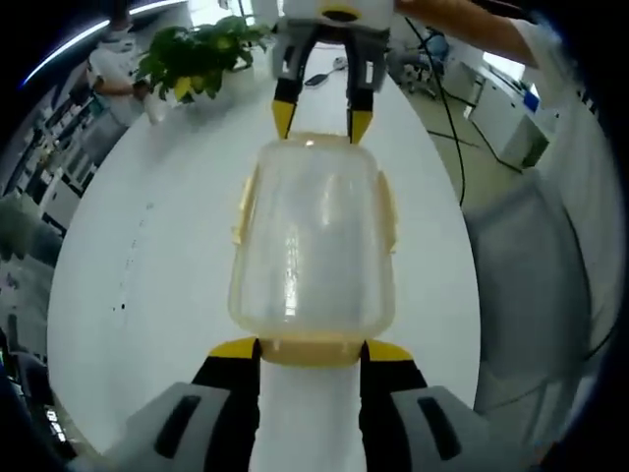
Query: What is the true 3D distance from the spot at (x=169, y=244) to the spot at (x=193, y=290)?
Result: ~10.2 centimeters.
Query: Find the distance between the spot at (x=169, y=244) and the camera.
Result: ~29.2 centimeters.
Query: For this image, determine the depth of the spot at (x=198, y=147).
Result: ~39.9 centimeters.
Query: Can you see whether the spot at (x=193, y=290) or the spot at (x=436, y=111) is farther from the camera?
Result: The spot at (x=436, y=111).
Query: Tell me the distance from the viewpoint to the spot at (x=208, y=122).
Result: ~45.0 centimeters.
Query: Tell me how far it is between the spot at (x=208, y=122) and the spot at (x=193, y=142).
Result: ~8.8 centimeters.
